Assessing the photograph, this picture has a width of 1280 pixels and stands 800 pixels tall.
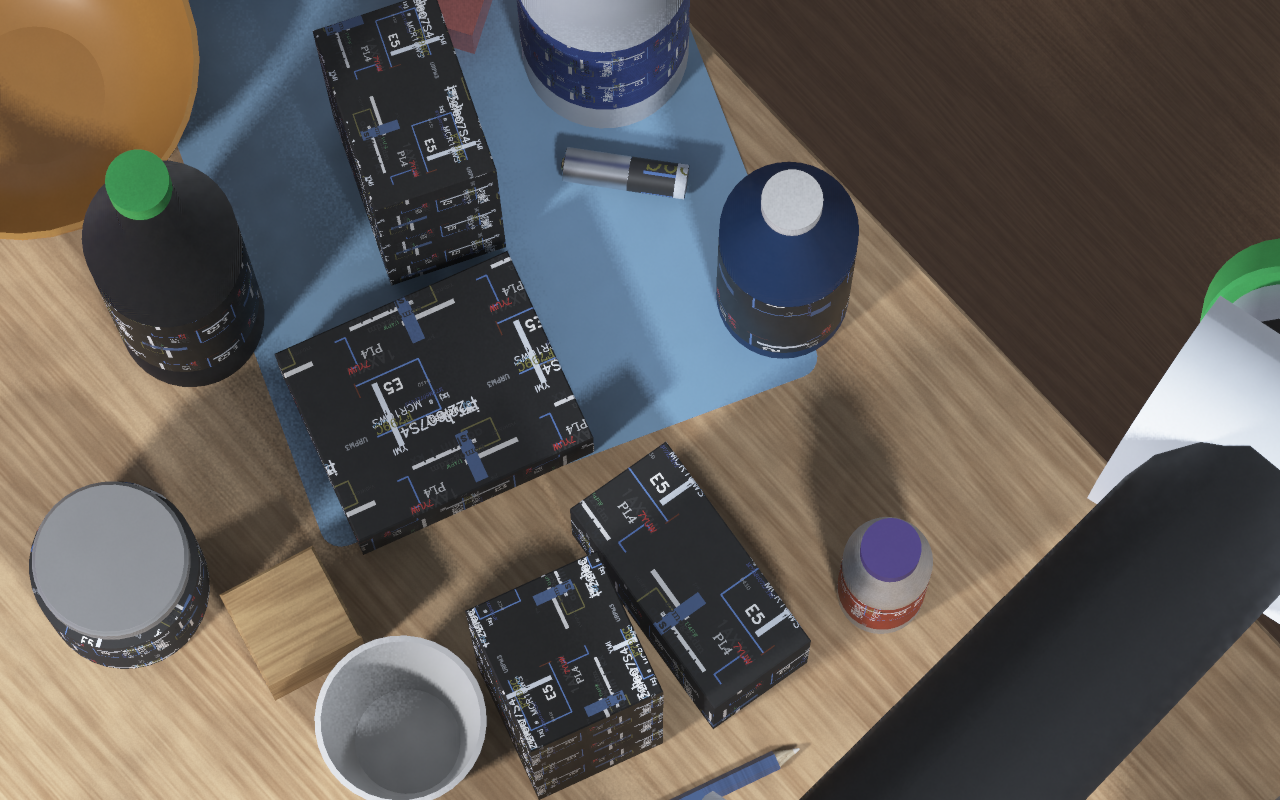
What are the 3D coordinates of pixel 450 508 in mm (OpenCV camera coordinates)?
(-97, 56, 2777)

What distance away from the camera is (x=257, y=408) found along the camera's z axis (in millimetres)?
2811

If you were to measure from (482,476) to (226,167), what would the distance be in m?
0.224

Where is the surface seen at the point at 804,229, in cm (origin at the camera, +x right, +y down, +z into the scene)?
(8.0, -8.2, 261.4)

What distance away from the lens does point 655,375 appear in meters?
2.813

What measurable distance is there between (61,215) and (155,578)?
22.1 centimetres

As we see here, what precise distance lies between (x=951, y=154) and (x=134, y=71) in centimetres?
81.4

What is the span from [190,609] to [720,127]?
38.2 centimetres

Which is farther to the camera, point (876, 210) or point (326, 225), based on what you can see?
point (876, 210)

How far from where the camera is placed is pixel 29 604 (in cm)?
279.1

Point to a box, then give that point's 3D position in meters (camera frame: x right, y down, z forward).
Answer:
(435,402), at (-0.105, 0.001, 2.767)

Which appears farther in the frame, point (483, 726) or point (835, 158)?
point (835, 158)

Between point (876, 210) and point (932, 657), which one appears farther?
point (876, 210)

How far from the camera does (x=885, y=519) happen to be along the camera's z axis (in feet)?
8.742

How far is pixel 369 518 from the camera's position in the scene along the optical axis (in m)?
2.755

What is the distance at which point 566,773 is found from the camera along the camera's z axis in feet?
8.917

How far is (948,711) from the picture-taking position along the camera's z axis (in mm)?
2088

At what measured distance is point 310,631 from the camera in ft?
8.968
